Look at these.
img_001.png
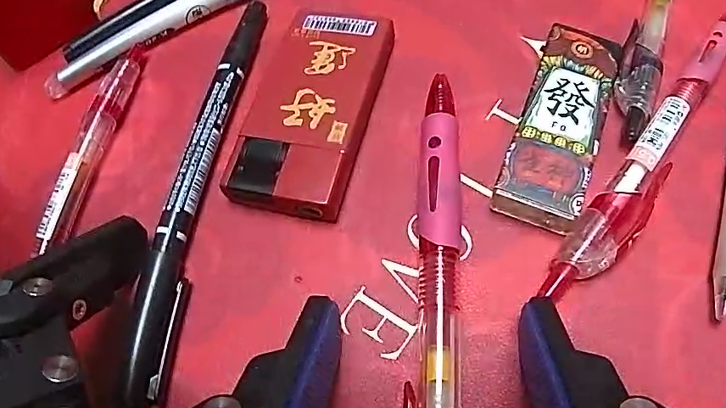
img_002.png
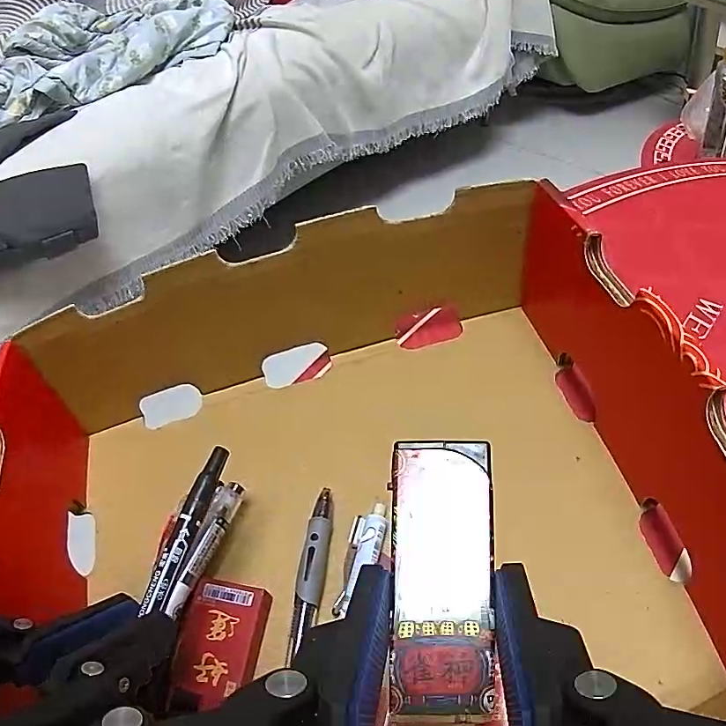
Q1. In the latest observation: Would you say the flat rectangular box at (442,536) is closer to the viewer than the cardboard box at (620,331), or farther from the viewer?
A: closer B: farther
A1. A

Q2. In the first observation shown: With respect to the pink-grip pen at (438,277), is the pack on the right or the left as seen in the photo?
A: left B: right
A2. B

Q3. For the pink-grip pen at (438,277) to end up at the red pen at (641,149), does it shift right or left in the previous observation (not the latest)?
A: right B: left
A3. A

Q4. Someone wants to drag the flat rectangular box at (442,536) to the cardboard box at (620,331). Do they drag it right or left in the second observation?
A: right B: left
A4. A

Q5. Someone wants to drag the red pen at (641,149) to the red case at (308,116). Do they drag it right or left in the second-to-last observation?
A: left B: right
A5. A

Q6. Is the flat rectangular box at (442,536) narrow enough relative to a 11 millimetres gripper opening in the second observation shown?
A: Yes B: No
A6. B

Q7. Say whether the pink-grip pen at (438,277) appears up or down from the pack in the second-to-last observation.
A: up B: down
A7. B

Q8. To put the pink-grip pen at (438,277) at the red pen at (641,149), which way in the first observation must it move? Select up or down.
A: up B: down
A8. A

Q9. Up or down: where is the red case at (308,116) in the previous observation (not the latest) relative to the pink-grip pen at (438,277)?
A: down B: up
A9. B

